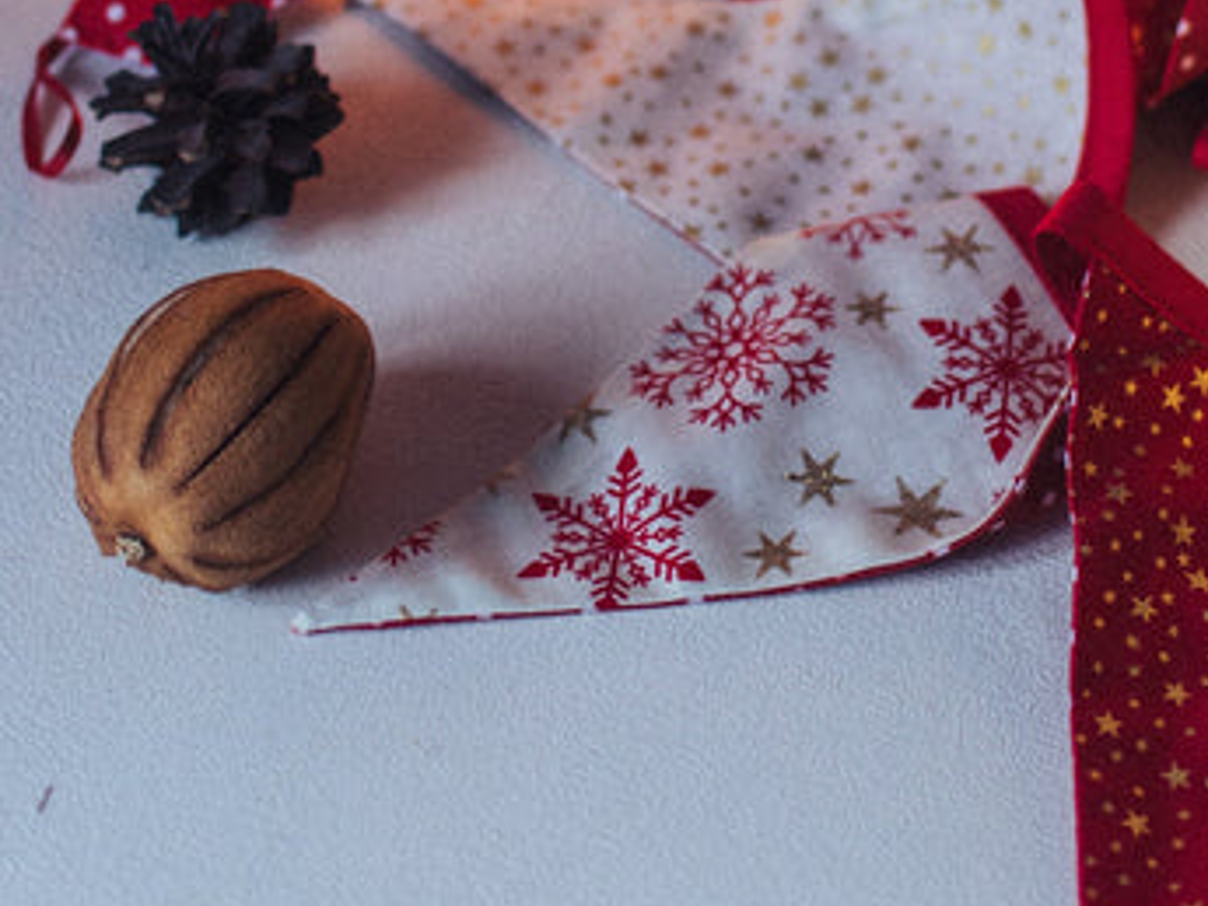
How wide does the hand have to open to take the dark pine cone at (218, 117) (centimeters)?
4.3cm

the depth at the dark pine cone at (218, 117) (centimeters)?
62.8cm

